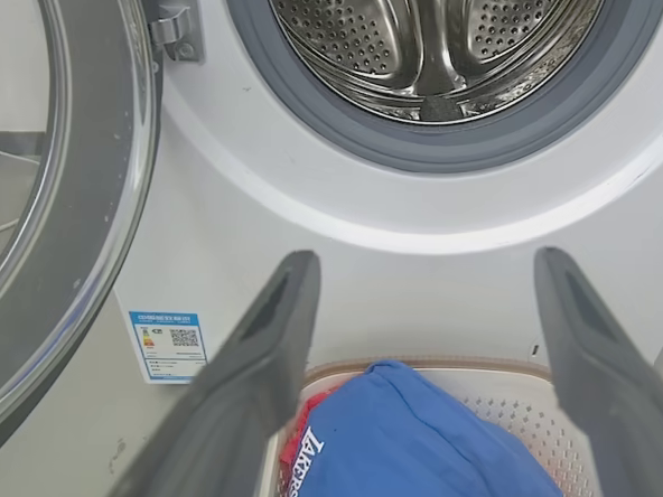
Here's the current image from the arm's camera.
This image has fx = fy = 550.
**Question:** Say the depth of the point at column 174, row 235. I need it in cm. Roughly is fine. Answer in JSON.
**Answer:** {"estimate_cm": 55}

**Question:** I wonder if the point at column 328, row 230 is further away from the camera than the door at column 93, row 125. Answer in JSON.
**Answer:** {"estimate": true}

